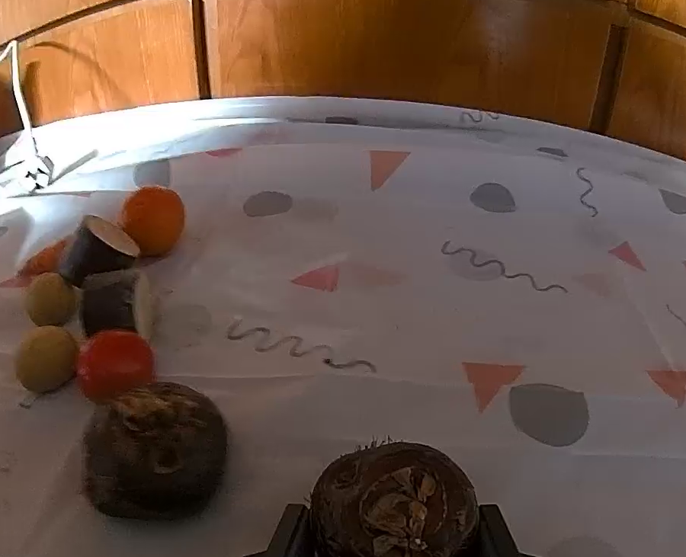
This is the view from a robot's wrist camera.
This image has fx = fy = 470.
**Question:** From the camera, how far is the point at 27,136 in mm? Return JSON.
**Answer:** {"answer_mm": 345}

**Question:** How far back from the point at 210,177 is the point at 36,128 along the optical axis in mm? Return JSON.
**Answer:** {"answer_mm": 138}

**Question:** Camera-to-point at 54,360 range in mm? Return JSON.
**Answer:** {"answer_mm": 159}

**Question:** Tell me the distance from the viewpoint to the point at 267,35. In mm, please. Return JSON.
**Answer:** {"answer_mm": 408}

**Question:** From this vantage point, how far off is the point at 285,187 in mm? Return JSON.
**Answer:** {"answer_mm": 297}

